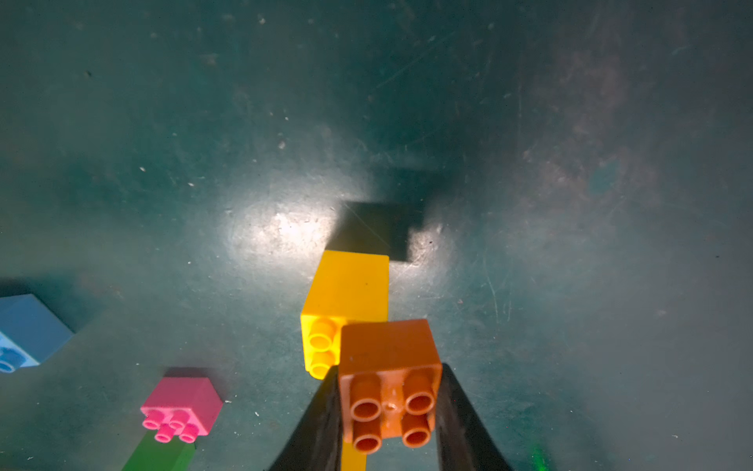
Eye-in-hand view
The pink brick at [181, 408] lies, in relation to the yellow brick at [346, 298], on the left side of it in the image.
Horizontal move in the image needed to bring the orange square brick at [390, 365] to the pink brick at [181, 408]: left.
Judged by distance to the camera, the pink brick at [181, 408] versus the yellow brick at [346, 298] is farther.
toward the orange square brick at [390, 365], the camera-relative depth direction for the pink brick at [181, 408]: closer
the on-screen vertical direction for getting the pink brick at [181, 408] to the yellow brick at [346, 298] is up
